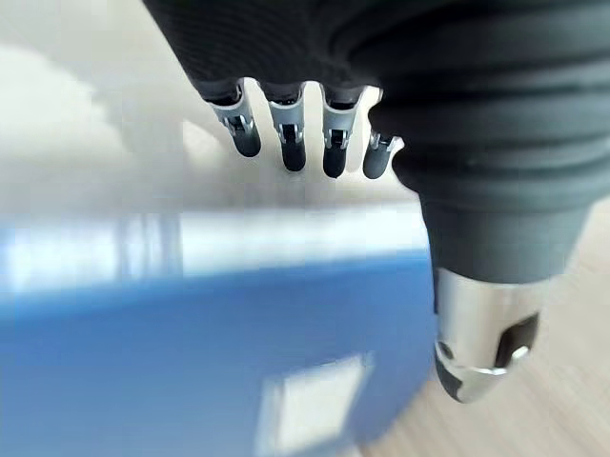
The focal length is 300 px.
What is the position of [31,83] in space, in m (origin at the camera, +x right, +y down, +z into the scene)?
(-0.104, -0.060, 0.110)

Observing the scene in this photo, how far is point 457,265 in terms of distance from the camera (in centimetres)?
6.9

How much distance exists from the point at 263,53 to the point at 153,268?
0.314ft

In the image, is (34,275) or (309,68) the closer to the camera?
(309,68)

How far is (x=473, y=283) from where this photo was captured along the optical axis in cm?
6.9

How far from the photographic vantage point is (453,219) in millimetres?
63

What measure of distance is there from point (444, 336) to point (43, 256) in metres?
0.144

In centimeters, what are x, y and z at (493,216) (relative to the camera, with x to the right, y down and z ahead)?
(3.5, -0.5, 5.8)

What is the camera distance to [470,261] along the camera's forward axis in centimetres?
6.6

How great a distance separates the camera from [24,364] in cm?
10.8

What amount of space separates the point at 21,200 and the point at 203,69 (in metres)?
0.106

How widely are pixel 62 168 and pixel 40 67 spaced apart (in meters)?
0.037

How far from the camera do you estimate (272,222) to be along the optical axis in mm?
147

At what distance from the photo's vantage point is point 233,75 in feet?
0.238

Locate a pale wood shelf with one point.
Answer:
(535, 419)

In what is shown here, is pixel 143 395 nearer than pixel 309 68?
No

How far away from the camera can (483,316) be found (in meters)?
0.072

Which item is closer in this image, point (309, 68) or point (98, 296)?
point (309, 68)
